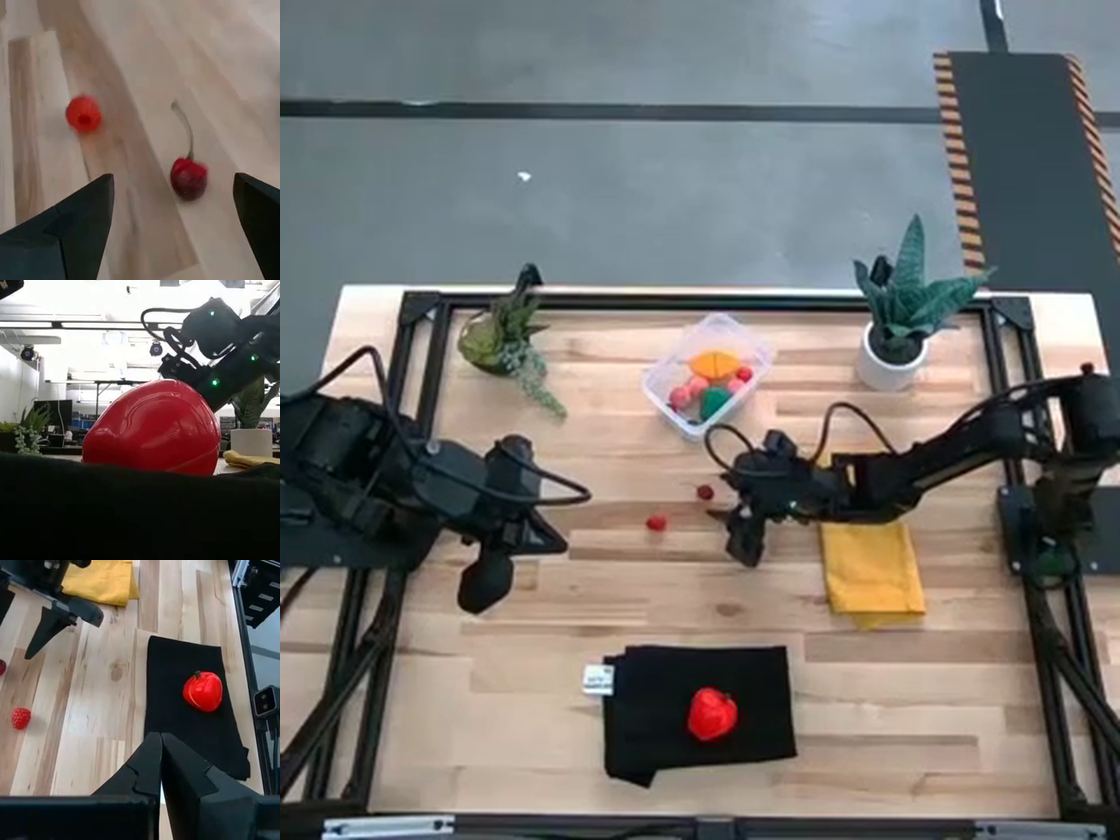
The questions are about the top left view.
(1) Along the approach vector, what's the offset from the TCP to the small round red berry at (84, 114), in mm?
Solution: Approx. 59 mm.
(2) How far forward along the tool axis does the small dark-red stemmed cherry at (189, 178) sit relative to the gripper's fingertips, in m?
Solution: 0.025 m.
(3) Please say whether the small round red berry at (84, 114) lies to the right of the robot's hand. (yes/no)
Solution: No.
